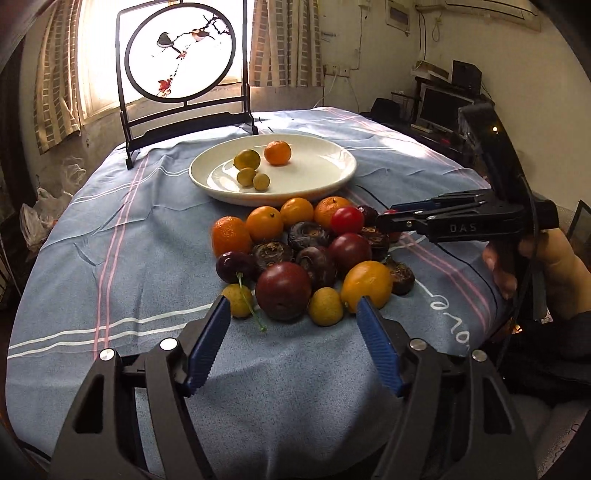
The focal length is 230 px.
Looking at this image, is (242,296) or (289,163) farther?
(289,163)

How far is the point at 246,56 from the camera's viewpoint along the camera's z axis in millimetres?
458

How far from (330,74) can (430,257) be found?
147.2 centimetres

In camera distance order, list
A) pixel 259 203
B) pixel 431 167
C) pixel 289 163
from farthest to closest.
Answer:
1. pixel 431 167
2. pixel 289 163
3. pixel 259 203

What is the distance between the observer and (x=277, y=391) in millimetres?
110

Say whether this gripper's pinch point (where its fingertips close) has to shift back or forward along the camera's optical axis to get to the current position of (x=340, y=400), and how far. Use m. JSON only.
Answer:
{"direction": "back", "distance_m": 0.026}

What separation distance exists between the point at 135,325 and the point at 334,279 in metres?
0.173

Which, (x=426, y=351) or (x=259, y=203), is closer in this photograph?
(x=426, y=351)

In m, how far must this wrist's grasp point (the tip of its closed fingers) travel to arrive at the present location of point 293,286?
0.022

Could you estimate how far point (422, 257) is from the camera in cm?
21.1

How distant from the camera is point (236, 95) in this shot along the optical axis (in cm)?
108.3

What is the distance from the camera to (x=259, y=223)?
207mm

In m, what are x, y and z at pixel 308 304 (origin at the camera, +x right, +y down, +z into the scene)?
(0.011, 0.044, 0.160)

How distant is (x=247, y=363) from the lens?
12.6 cm

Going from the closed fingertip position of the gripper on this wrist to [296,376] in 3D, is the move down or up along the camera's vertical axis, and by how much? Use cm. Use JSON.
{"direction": "down", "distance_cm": 4.5}

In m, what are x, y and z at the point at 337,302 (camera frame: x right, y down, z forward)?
(0.032, 0.042, 0.156)

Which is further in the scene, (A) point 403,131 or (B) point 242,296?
(A) point 403,131

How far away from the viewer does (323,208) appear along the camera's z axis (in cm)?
23.3

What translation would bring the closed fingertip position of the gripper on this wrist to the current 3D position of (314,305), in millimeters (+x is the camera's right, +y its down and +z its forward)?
(16, 10, 26)

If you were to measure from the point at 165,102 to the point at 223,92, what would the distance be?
2.564ft

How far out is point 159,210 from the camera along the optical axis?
0.260m

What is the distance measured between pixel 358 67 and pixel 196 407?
5.869ft

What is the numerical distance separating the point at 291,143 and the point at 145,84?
418 millimetres

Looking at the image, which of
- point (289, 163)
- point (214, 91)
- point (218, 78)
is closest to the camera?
point (289, 163)

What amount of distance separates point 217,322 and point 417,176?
419mm

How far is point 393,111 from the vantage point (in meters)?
1.198

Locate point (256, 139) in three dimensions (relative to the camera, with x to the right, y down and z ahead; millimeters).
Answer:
(-74, -205, 418)
